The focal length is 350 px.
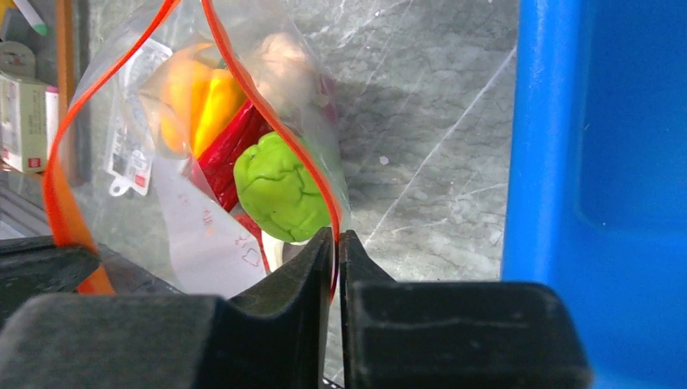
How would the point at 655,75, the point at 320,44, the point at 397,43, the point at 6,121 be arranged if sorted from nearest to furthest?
the point at 655,75 < the point at 397,43 < the point at 320,44 < the point at 6,121

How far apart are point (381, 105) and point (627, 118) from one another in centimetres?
15.8

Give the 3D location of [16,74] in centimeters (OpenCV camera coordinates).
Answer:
(-41.6, -14.8, 43.5)

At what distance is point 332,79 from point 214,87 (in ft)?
0.30

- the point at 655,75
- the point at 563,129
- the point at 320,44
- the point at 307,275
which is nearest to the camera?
the point at 307,275

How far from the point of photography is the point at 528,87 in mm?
121

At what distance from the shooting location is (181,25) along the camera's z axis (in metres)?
0.35

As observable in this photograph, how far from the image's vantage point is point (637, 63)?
0.20m

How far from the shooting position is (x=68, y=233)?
0.14 meters

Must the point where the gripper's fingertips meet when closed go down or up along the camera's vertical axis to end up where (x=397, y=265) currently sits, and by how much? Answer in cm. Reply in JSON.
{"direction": "down", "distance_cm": 4.1}

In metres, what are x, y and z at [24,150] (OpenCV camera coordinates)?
(-0.399, -0.052, 0.426)

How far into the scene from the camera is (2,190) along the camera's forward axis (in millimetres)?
580

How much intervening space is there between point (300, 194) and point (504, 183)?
0.467ft

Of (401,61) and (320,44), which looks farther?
(320,44)

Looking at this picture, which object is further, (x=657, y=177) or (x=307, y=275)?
(x=657, y=177)

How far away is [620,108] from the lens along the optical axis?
0.21m

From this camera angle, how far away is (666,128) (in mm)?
199

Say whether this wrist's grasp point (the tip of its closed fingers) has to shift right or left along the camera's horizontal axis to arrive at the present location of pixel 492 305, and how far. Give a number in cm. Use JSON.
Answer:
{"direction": "right", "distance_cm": 1.9}

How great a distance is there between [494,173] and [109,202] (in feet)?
1.51

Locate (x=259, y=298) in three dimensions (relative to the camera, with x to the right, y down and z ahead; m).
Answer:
(-0.020, 0.023, 0.077)

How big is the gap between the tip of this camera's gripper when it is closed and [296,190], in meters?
0.07

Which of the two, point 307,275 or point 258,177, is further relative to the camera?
point 258,177

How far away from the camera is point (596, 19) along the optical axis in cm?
20.5

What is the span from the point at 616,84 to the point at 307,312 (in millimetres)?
229

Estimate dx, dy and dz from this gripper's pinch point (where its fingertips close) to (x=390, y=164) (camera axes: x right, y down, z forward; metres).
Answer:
(0.038, -0.041, 0.130)

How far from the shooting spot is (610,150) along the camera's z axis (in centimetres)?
21.3

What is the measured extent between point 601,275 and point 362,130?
194mm
